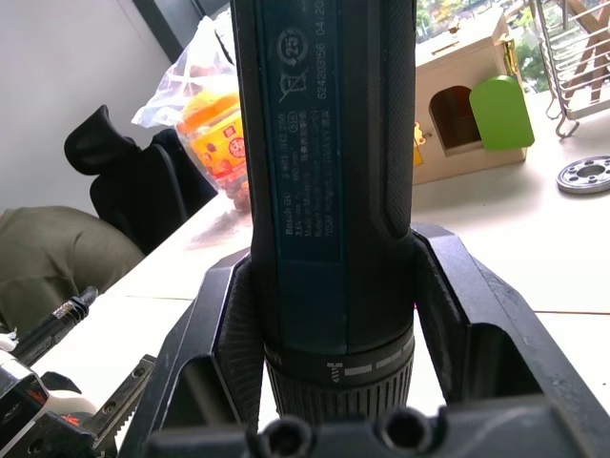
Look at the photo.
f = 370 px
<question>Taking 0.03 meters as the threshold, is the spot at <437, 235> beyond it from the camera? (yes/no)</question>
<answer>Yes</answer>
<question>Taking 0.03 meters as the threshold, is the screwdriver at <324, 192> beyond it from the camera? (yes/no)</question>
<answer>Yes</answer>
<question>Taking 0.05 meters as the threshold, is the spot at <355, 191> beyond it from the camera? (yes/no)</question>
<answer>Yes</answer>
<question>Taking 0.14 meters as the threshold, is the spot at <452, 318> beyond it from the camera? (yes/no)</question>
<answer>No</answer>
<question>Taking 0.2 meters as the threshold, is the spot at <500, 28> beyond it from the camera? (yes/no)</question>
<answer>Yes</answer>
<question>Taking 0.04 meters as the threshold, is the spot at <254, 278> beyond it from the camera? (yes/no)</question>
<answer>Yes</answer>
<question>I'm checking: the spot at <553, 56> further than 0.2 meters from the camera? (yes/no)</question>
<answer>Yes</answer>
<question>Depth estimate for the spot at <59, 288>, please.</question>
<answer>Seen from the camera, the spot at <59, 288> lies at a depth of 0.887 meters.</answer>
